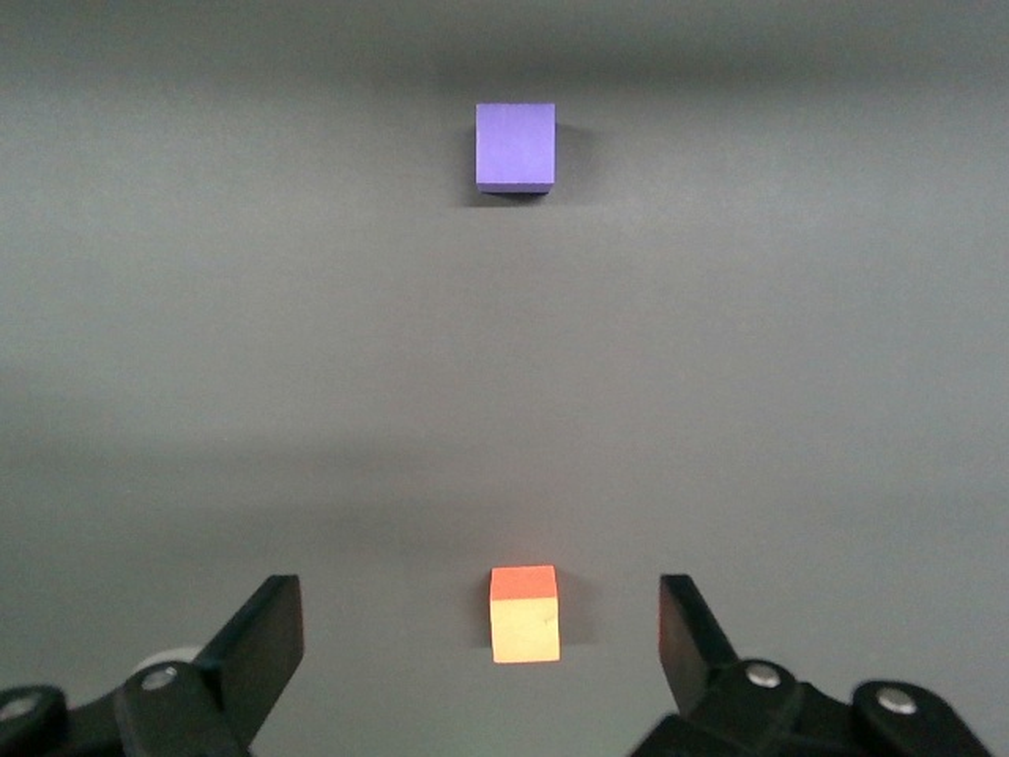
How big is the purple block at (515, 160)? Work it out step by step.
Real size ≈ 7.0 cm
Edges: (515, 103), (515, 194)
Apparent size = 194 - 103 = 91 px
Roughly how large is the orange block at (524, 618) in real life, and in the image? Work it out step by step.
Real size ≈ 8.5 cm
Edges: (522, 567), (526, 663)
Apparent size = √((526 - 522)² + (663 - 567)²) = 96 px
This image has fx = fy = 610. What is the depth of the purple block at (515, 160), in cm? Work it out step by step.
Depth = focal length · real size / apparent size = 610 · 7.0 / 91 = 46.9 cm
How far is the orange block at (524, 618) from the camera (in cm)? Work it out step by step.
Depth = focal length · real size / apparent size = 610 · 8.5 / 96 = 54.0 cm
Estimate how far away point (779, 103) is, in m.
0.523
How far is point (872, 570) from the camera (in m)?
0.599
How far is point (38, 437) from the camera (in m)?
0.581
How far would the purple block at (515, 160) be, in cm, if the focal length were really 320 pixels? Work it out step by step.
Depth = focal length · real size / apparent size = 320 · 7.0 / 91 = 24.6 cm
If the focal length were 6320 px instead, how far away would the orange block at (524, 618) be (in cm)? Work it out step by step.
Depth = focal length · real size / apparent size = 6320 · 8.5 / 96 = 559.6 cm
